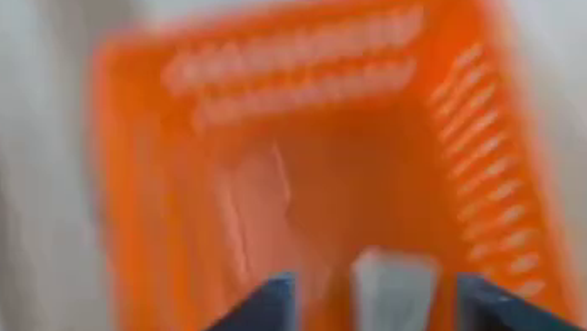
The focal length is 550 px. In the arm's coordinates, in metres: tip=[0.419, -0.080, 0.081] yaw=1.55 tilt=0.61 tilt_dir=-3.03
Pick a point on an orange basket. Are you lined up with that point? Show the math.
Orange basket: at (331, 215)
Going straight down, the gripper lands at: (379, 309)
Offset right in the image ≈ -0.017 m
Offset up in the image ≈ 0.035 m
Image right, in the arm's axes = (cos(yaw), sin(yaw)) = (cos(1.55), sin(1.55)) = (0.021, 1.000)
Image up, in the arm's axes = (-sin(yaw), cos(yaw)) = (-1.000, 0.021)
Move = offset right × image right + offset up × image up = -0.017 × (0.021, 1.000) + 0.035 × (-1.000, 0.021) = (-0.035, -0.016) m
Goal = tip + move = (0.419, -0.080) + (-0.035, -0.016) = (0.384, -0.096) m
Length of the move = √((-0.035)² + (-0.016)²) = 0.038 m
Lined up (within 0.02 m)? 0.038 ≥ 0.02, so no
